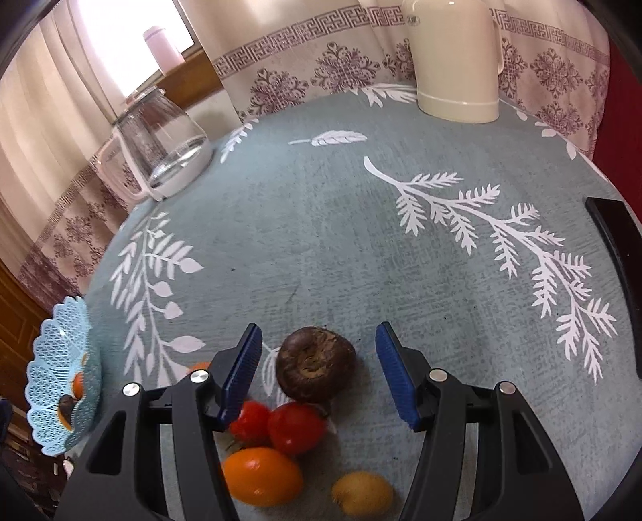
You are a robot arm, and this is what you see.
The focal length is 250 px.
Which is nearest the camera out of the spot at pixel [331, 336] and the spot at pixel [456, 116]? Answer in a sentence.
Out of the spot at pixel [331, 336] and the spot at pixel [456, 116], closest to the camera is the spot at pixel [331, 336].
Which is nearest the camera out of the spot at pixel [455, 262] and the spot at pixel [224, 394]? Answer in a sentence.
Out of the spot at pixel [455, 262] and the spot at pixel [224, 394], closest to the camera is the spot at pixel [224, 394].
Which is nearest the camera out of the spot at pixel [341, 142] and the spot at pixel [453, 144]? Answer in a sentence.
Out of the spot at pixel [341, 142] and the spot at pixel [453, 144], closest to the camera is the spot at pixel [453, 144].
What depth would a depth sensor at the camera report for the spot at pixel [202, 236] in meters? Answer in a sentence.
The spot at pixel [202, 236] is at a depth of 0.25 m.
